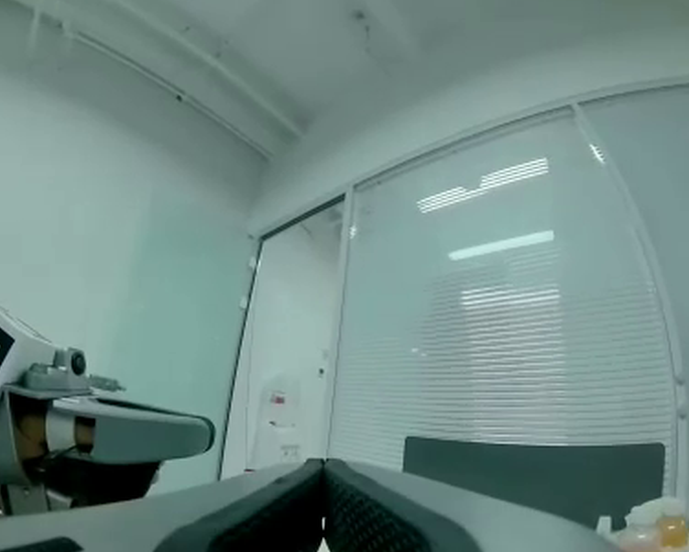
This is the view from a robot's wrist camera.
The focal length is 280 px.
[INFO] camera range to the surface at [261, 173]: 102in
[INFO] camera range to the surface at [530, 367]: 31in
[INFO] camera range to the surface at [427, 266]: 47in
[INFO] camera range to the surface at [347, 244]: 61in
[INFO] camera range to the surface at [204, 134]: 88in
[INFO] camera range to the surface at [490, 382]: 33in
